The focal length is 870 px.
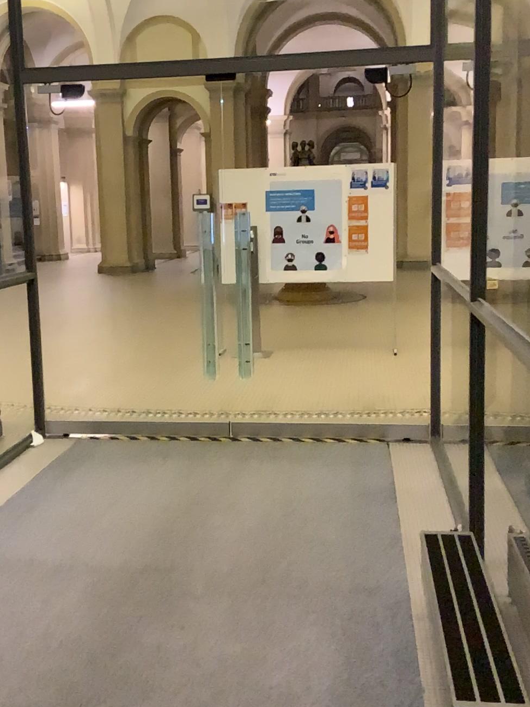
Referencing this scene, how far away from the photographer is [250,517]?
4.39 m

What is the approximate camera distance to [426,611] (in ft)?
9.37

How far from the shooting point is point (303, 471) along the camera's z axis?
5009 mm

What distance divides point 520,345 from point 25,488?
3.22 metres

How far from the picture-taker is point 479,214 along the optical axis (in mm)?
3621

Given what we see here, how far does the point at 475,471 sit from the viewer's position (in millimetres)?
2981

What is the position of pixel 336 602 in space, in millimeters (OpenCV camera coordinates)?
(279, 976, 3464)

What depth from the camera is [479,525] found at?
2.97m

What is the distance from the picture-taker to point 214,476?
4966 mm

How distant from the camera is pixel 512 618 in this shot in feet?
10.0

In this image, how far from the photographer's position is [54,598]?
351 centimetres

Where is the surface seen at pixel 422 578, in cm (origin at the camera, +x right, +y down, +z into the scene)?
(54, 77, 303)

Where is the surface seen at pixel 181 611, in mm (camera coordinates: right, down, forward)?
(-327, 1001, 3410)
